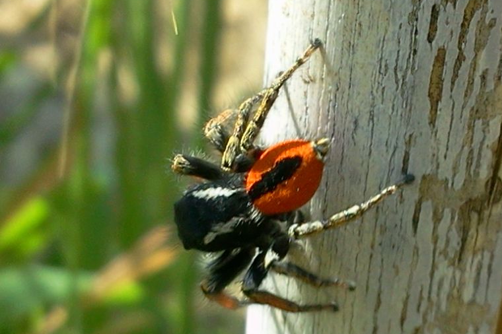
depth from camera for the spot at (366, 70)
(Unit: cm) 5.4 cm
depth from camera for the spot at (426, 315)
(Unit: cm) 5.7 cm
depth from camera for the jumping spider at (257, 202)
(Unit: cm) 7.3 cm
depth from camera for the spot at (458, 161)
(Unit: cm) 5.5 cm
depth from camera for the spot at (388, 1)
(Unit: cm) 5.3 cm
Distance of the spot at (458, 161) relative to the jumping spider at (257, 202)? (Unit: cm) 2.0 cm
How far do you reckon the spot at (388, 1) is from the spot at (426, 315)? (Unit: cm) 1.3 cm
